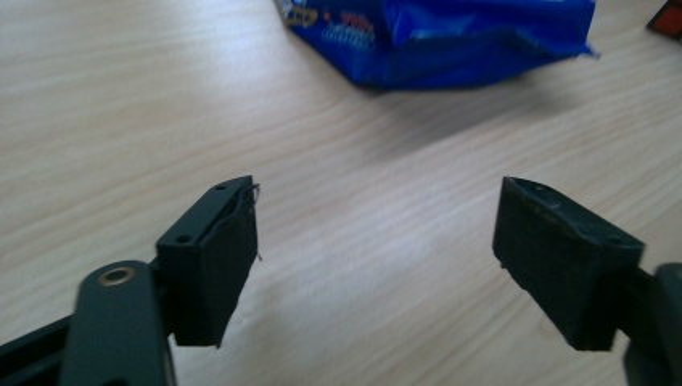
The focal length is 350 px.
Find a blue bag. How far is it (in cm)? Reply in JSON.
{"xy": [451, 36], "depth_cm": 14.4}
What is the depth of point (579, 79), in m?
0.199
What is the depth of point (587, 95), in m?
0.192
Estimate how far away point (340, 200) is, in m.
0.145
